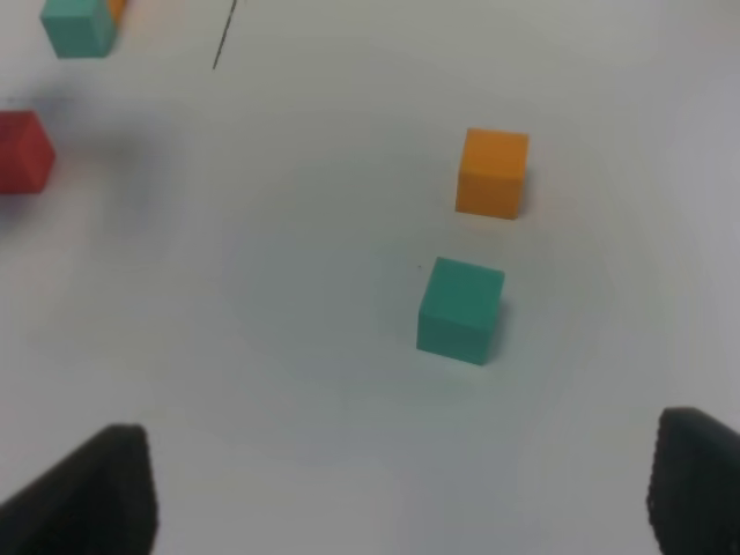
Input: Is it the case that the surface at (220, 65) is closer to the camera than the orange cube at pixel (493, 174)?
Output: No.
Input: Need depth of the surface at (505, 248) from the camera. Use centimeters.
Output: Roughly 45.0 cm from the viewpoint.
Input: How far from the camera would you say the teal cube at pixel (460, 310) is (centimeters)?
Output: Estimated at 37.8 cm.
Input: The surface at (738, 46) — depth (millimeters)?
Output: Around 569 mm.
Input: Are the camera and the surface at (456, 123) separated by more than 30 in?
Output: No.
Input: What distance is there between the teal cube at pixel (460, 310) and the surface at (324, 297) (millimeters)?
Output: ~94 mm
